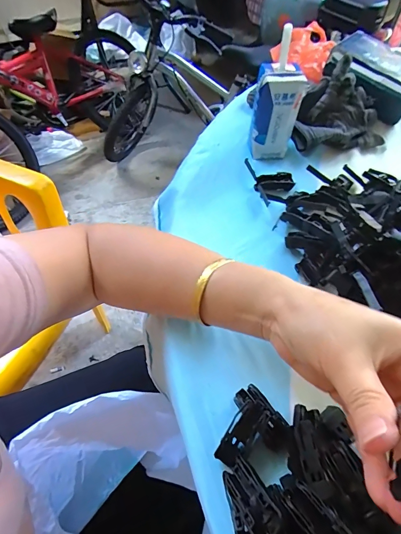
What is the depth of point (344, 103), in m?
0.405
